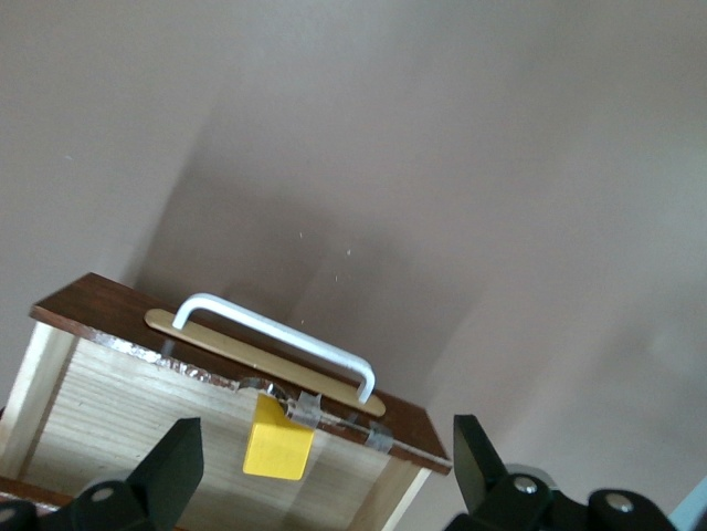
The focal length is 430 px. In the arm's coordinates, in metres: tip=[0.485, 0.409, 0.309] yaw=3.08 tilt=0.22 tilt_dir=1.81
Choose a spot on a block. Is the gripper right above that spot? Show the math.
Block: at (277, 448)
Going straight down, the gripper lands at: (323, 230)
Gap right in the image ≈ -0.041 m
Gap up in the image ≈ -0.132 m
Image right, in the arm's axes = (cos(yaw), sin(yaw)) = (cos(3.08), sin(3.08)) = (-0.998, 0.062)
Image up, in the arm's axes = (-sin(yaw), cos(yaw)) = (-0.062, -0.998)
Move = gap right × image right + gap up × image up = -0.041 × (-0.998, 0.062) + (-0.132) × (-0.062, -0.998) = (0.049, 0.129) m
Goal = tip + move = (0.485, 0.409) + (0.049, 0.129) = (0.534, 0.538) m
Length of the move = √(0.049² + 0.129²) = 0.138 m
Lined up (within 0.02 m)? 0.138 ≥ 0.02, so no
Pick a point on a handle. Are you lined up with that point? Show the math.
Handle: at (277, 333)
Going straight down, the gripper lands at: (323, 230)
Gap right in the image ≈ -0.037 m
Gap up in the image ≈ -0.042 m
Image right, in the arm's axes = (cos(yaw), sin(yaw)) = (cos(3.08), sin(3.08)) = (-0.998, 0.062)
Image up, in the arm's axes = (-sin(yaw), cos(yaw)) = (-0.062, -0.998)
Move = gap right × image right + gap up × image up = -0.037 × (-0.998, 0.062) + (-0.042) × (-0.062, -0.998) = (0.040, 0.040) m
Goal = tip + move = (0.485, 0.409) + (0.040, 0.040) = (0.525, 0.449) m
Length of the move = √(0.040² + 0.040²) = 0.057 m
Lined up (within 0.02 m)? 0.057 ≥ 0.02, so no
